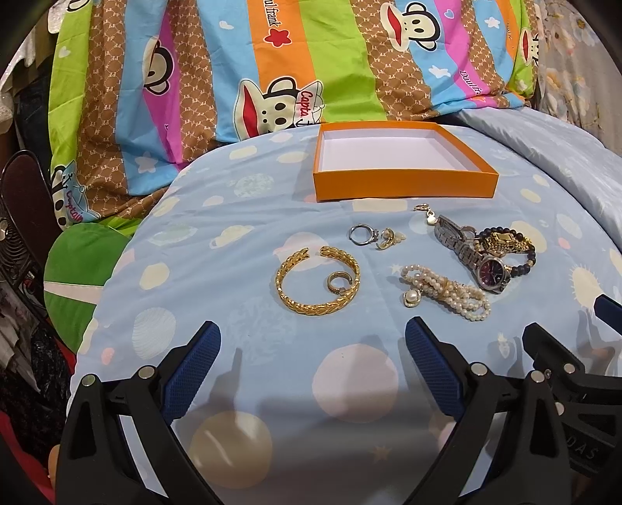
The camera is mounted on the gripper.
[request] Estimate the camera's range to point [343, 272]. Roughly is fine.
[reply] 0.17 meters.
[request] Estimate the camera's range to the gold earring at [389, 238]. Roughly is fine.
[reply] 0.19 meters.
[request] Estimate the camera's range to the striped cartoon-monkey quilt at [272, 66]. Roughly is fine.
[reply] 0.42 meters.
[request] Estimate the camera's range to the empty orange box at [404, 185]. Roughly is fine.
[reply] 0.22 meters.
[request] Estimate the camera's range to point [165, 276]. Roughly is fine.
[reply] 0.19 meters.
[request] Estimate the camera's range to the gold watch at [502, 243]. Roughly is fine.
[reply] 0.15 meters.
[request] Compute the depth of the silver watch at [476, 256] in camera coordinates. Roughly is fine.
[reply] 0.15 meters.
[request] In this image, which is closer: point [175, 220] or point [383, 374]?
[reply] Point [383, 374].
